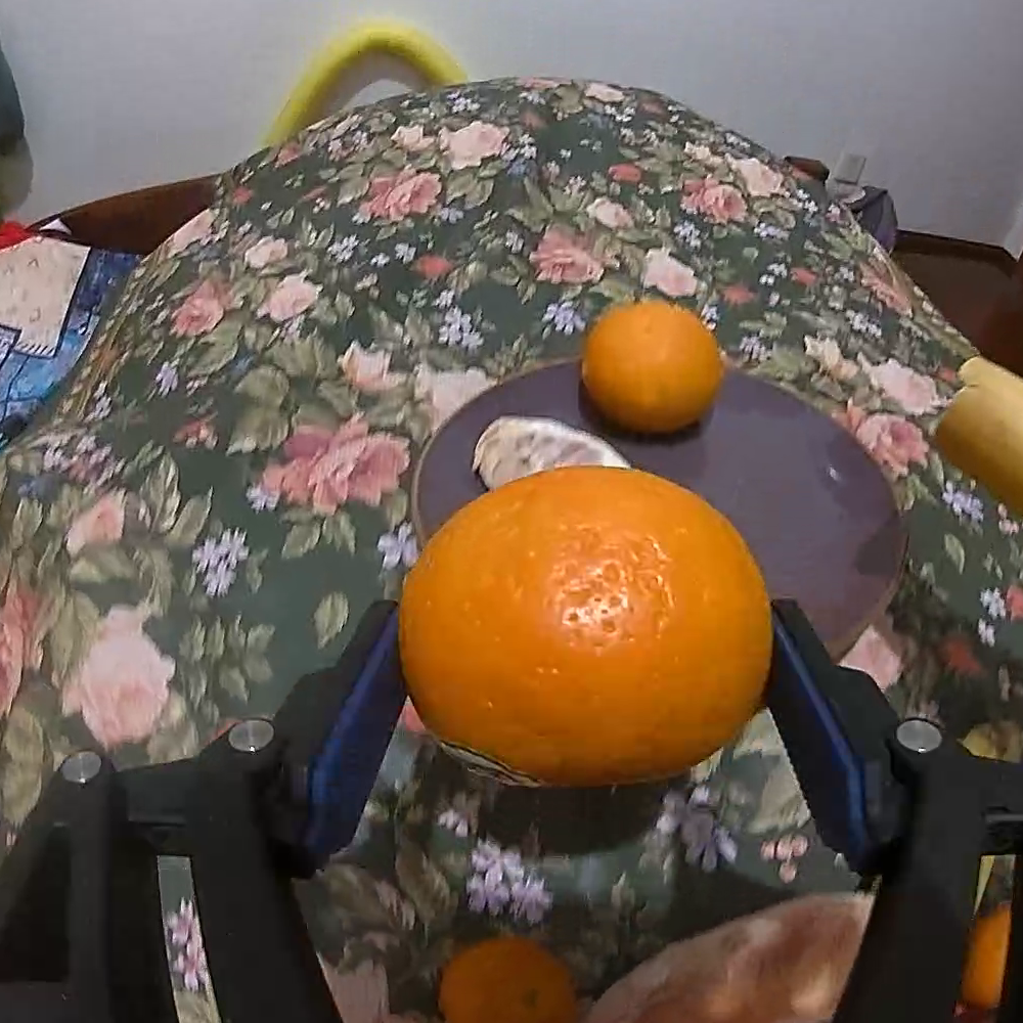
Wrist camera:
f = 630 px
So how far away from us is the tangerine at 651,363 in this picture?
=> 10.5 inches.
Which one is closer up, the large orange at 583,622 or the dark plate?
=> The large orange.
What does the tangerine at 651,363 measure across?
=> 2.5 inches.
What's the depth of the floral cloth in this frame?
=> 6.8 inches.
